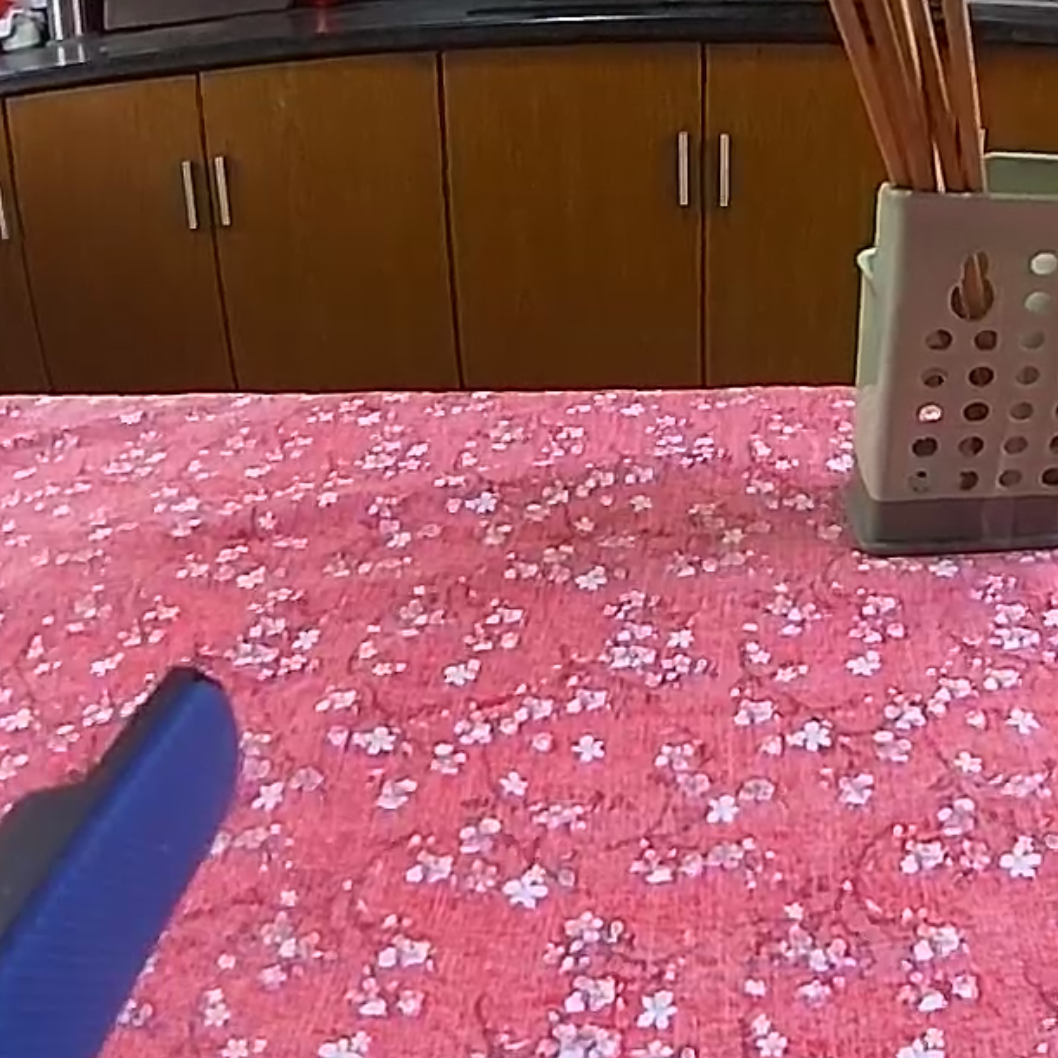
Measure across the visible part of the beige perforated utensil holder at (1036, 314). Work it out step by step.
True size ≈ 15.7 cm
Edges: (1027, 545), (1048, 156)
Apparent size = √((1048 - 1027)² + (545 - 156)²) = 390 px
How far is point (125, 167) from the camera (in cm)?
151.5
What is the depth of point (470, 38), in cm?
146.9
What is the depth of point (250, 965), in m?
0.221
